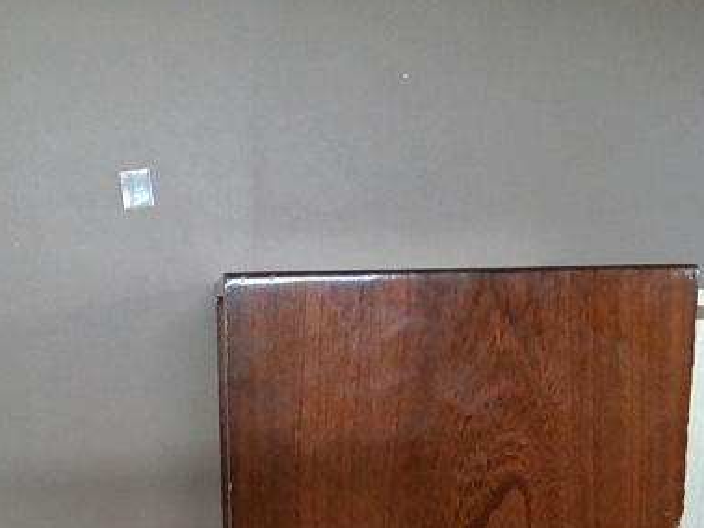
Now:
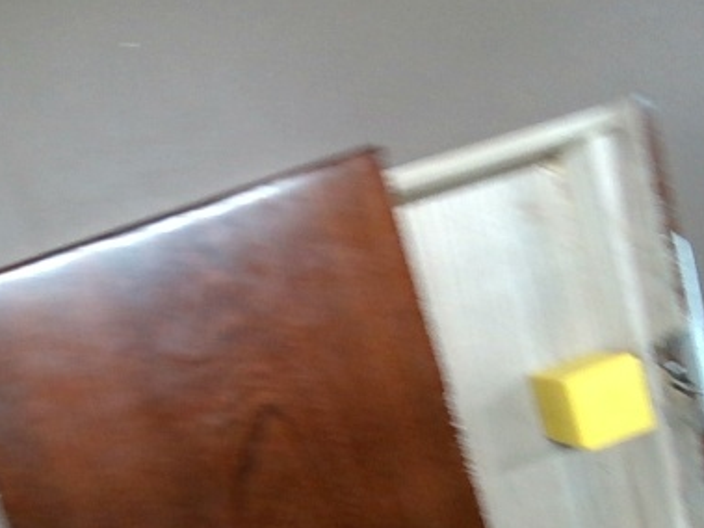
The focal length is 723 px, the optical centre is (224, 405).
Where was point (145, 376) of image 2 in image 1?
[413, 415]
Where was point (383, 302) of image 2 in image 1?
[652, 411]
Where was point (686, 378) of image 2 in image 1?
out of view
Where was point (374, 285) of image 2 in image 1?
[649, 393]
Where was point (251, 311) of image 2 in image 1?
[530, 383]
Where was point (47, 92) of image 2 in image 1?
[312, 95]
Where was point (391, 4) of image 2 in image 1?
[655, 115]
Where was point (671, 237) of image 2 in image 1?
out of view
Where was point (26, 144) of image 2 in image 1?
[276, 138]
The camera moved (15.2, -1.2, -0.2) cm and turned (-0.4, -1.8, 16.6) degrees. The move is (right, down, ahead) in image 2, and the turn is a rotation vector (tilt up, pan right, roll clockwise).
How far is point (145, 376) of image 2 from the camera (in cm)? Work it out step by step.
Same point in image 1: (413, 415)
Lens distortion: small
Without the rotation = (413, 415) rotated by (0.4, 1.8, -16.6) degrees = (431, 352)
Shift in x = 431 − 145 = 286 px
Pixels from centre = 431 − 224 = 207 px
Depth = (focal length × move right − pixels from centre × move ahead) / shift = (723 × 15.2 − 207 × (-0.2)) / 286 = (10989.6 − (-41.4)) / 286 = 11031 / 286 = 38.6 cm
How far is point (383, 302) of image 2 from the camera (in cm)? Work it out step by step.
Same point in image 1: (652, 411)
Lens distortion: small
Without the rotation = (652, 411) rotated by (0.4, 1.8, -16.6) degrees = (666, 278)
Shift in x = 666 − 383 = 283 px
Pixels from centre = 666 − 224 = 442 px
Depth = (focal length × move right − pixels from centre × move ahead) / shift = (723 × 15.2 − 442 × (-0.2)) / 283 = (10989.6 − (-88.4)) / 283 = 11078 / 283 = 39.1 cm
